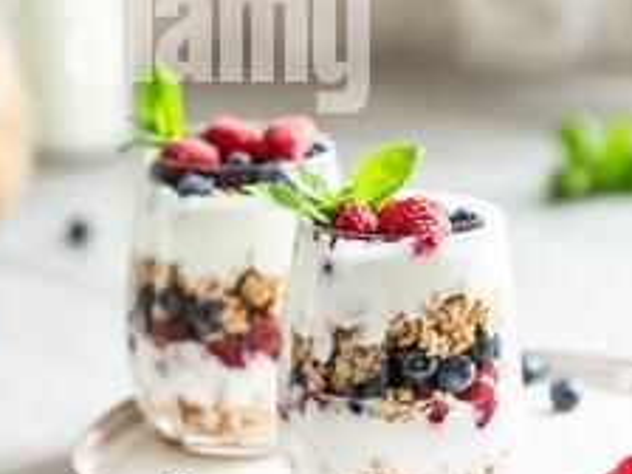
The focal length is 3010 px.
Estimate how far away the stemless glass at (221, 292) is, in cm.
95.2
